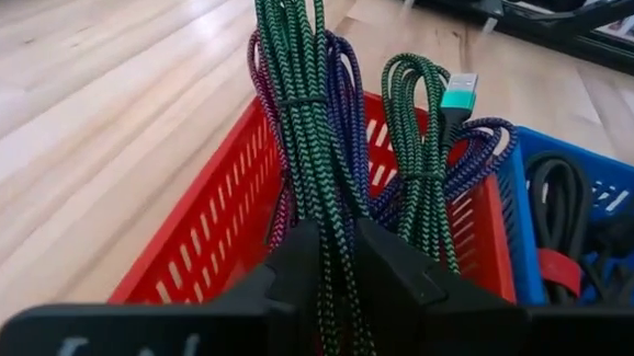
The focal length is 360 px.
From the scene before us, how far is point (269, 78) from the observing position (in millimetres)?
133

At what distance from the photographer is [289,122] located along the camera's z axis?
123mm

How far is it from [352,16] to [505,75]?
176mm

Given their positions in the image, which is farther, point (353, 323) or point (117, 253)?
point (117, 253)

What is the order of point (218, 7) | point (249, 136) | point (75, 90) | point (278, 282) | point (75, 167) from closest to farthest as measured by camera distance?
1. point (278, 282)
2. point (249, 136)
3. point (75, 167)
4. point (75, 90)
5. point (218, 7)

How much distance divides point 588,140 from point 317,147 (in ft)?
1.043

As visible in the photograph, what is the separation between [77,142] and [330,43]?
152 millimetres

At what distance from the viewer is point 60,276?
0.474 feet

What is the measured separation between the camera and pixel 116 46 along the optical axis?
0.265 meters

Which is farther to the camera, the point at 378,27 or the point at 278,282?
the point at 378,27

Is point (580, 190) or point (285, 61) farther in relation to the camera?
point (580, 190)

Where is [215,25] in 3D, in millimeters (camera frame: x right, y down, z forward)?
(-93, -139, 319)

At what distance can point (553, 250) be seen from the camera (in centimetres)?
15.0

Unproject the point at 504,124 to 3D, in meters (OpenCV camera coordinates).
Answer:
(0.085, -0.025, 0.164)

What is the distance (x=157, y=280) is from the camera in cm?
10.5

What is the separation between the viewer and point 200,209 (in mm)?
123

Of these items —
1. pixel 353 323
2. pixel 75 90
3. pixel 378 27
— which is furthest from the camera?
pixel 378 27

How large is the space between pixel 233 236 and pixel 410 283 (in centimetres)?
10.6

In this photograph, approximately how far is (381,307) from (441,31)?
0.421 m

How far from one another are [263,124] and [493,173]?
107 mm

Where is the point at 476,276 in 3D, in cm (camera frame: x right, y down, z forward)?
(5.9, 3.7, 13.4)

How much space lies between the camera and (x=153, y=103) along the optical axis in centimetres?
23.0

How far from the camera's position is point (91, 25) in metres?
0.277
